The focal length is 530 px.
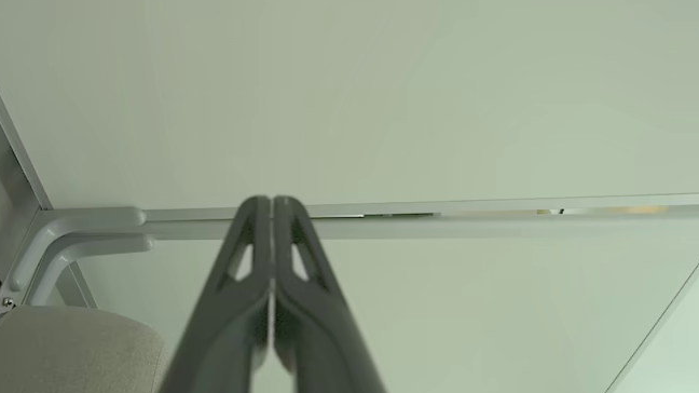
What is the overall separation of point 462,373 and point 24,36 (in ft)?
3.63

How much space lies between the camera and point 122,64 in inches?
26.38

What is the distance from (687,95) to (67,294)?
1061 millimetres

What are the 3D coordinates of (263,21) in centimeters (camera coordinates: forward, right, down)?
(65.4, -10.6, -22.1)

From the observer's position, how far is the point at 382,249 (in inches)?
38.04

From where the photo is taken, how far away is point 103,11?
2.024ft

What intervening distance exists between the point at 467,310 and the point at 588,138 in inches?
16.70

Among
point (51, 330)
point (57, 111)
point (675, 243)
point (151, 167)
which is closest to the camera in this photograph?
point (51, 330)

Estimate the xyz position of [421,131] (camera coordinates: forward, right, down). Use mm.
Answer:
(799, 103, -95)

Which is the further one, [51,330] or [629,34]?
[629,34]

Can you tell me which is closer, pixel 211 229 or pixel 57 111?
pixel 57 111

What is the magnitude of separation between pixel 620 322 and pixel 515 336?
0.20m

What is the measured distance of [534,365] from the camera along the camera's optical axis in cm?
125.0

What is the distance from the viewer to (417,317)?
1.11 meters

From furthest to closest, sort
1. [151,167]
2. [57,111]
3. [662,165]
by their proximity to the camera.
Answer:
[662,165] > [151,167] > [57,111]

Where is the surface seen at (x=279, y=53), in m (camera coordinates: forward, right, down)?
(0.689, -0.090, -0.188)

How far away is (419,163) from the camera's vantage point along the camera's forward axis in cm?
84.0

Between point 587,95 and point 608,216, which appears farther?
point 608,216

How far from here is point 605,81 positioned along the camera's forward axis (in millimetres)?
761

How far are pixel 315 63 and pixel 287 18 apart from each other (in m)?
0.07

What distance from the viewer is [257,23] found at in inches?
25.80

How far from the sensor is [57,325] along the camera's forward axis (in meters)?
0.63

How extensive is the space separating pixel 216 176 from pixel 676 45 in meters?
0.65
